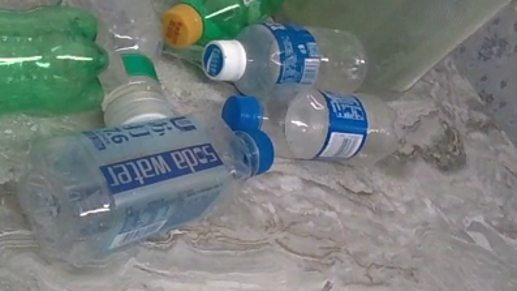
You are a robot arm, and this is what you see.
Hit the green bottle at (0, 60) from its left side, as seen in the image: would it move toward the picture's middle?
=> yes
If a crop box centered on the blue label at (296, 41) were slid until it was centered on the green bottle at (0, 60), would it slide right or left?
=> left
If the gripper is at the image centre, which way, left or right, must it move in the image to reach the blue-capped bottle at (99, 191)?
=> left
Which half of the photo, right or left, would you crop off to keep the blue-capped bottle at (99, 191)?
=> right
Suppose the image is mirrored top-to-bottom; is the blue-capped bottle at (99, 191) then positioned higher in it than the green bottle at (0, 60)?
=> yes
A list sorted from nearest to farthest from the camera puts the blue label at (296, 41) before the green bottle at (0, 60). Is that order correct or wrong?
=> wrong
